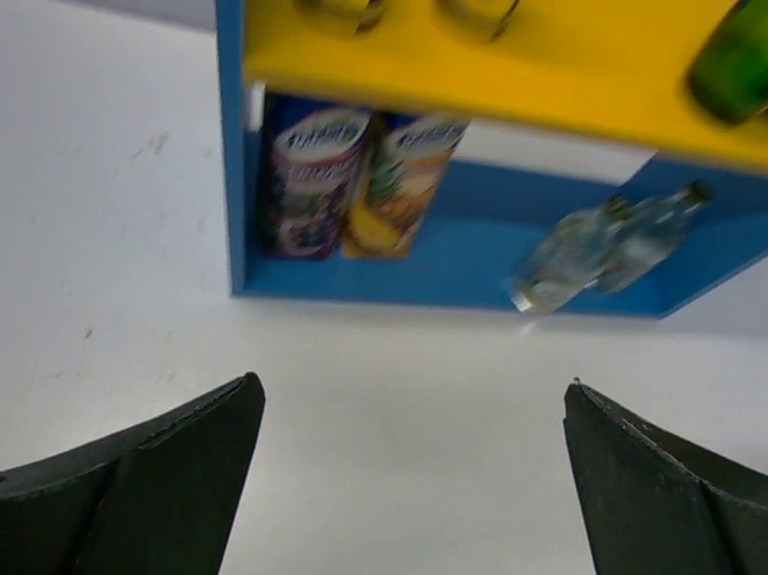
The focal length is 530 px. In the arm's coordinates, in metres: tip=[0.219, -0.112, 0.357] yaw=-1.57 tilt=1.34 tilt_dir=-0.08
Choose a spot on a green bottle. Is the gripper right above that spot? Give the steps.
Green bottle: pixel (765, 46)
Spot straight below the gripper: (287, 518)
Gap right in the picture ≈ 0.230 m
Gap up in the picture ≈ 0.262 m
Picture right, in the arm's axes = (cos(yaw), sin(yaw)) = (cos(-1.57), sin(-1.57)) = (0.001, -1.000)
Picture up, in the arm's axes = (-sin(yaw), cos(yaw)) = (1.000, 0.001)
Move = gap right × picture right + gap up × picture up = 0.230 × (0.001, -1.000) + 0.262 × (1.000, 0.001) = (0.262, -0.230) m
Goal = tip + move = (0.219, -0.112) + (0.262, -0.230) = (0.481, -0.342) m
Length of the move = √(0.262² + (-0.230)²) = 0.349 m
Lined up (within 0.02 m)? 0.349 ≥ 0.02, so no
